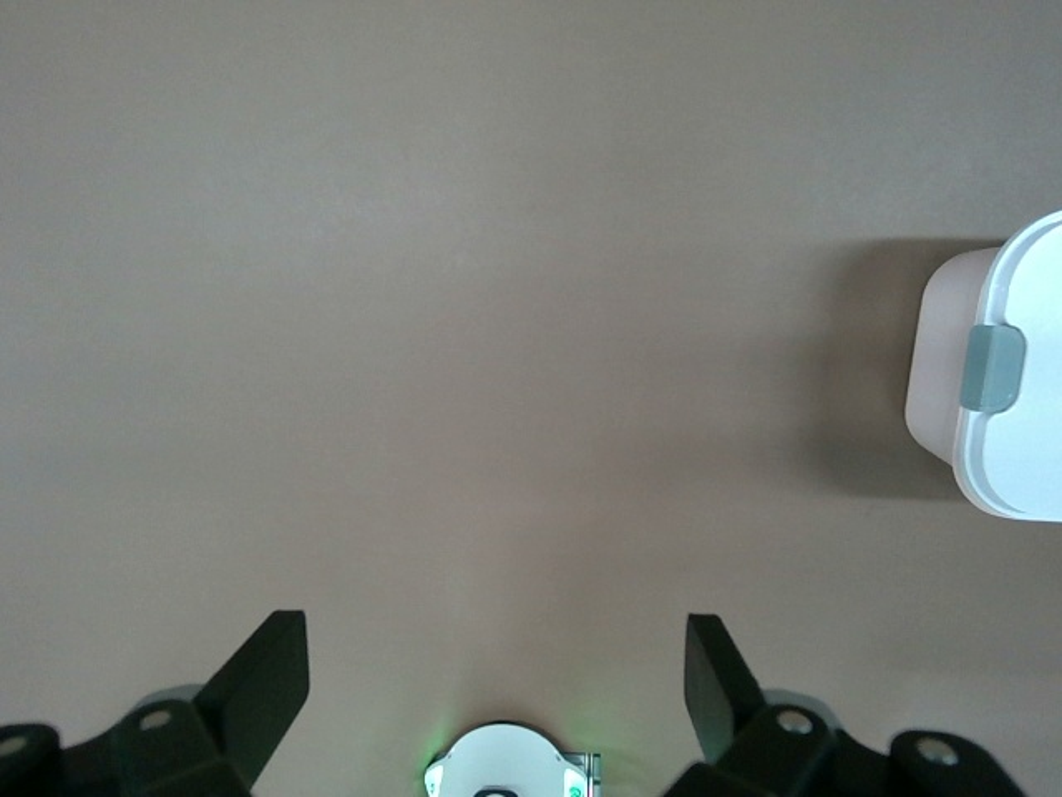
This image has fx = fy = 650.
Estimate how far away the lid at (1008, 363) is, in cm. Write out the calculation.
Physical size ≈ 21.1 cm
Edges: (1008, 243), (1008, 515)
Size in the image = 515 - 243 = 272 px
Depth = focal length · physical size / size in the image = 650 · 21.1 / 272 = 50.4 cm
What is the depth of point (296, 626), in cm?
14.4
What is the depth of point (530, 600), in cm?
70.3
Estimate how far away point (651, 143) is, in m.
0.60
